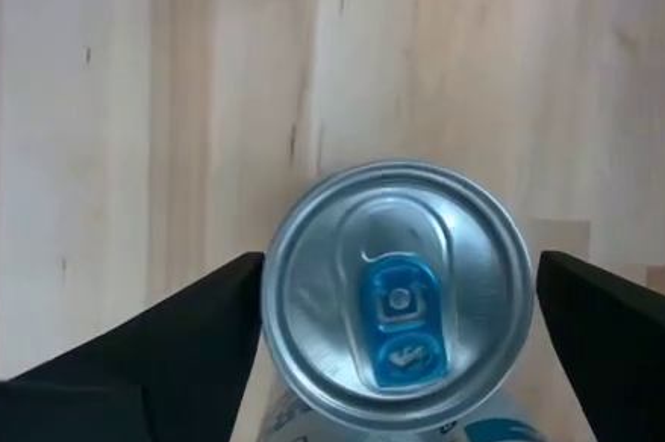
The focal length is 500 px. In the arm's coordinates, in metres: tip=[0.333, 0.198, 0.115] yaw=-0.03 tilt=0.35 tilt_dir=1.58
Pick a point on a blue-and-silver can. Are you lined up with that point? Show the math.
Blue-and-silver can: at (400, 295)
Going straight down, the gripper lands at: (414, 276)
Gap right in the picture: about -0.004 m
Gap up in the picture: about -0.002 m
Picture right, in the arm's axes = (cos(yaw), sin(yaw)) = (cos(-0.03), sin(-0.03)) = (1.000, -0.030)
Picture up, in the arm's axes = (-sin(yaw), cos(yaw)) = (0.030, 1.000)
Move = gap right * picture right + gap up * picture up = -0.004 * (1.000, -0.030) + (-0.002) * (0.030, 1.000) = (-0.004, -0.002) m
Goal = tip + move = (0.333, 0.198) + (-0.004, -0.002) = (0.329, 0.196) m
Length of the move = sqrt((-0.004)^2 + (-0.002)^2) = 0.004 m
Lined up (within 0.02 m)? 0.004 < 0.02, so yes
